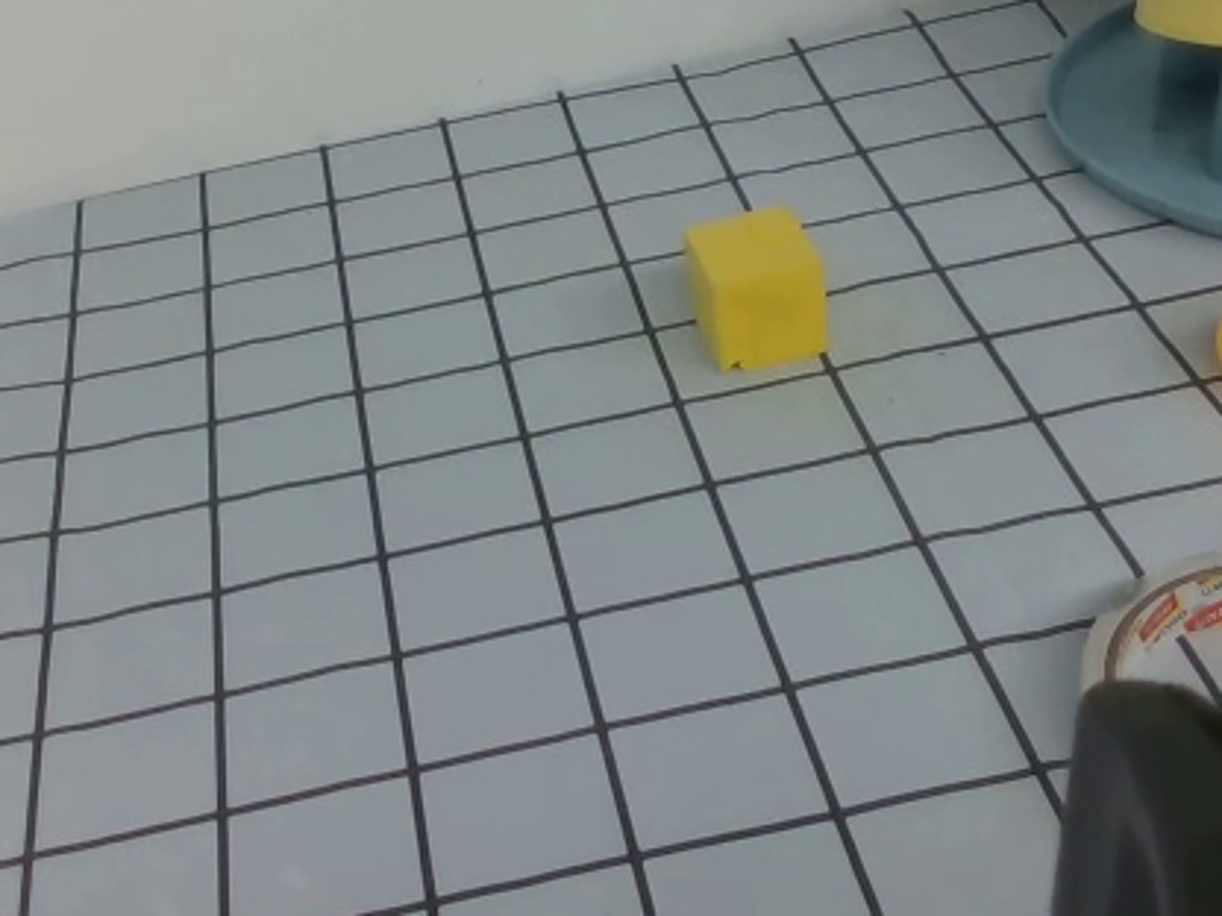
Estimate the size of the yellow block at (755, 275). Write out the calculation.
True size: about 4.6 cm
Opposite edges: (744, 217), (773, 363)
Size in the image = sqrt((773 - 744)^2 + (363 - 217)^2) = 149 px
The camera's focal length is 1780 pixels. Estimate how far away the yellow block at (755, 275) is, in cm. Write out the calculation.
Depth = focal length * true size / size in the image = 1780 * 4.6 / 149 = 55.0 cm
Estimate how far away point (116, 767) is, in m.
0.454
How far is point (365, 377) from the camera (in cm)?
57.3
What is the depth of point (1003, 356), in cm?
53.9
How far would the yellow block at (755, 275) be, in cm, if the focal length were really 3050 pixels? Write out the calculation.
Depth = focal length * true size / size in the image = 3050 * 4.6 / 149 = 94.2 cm
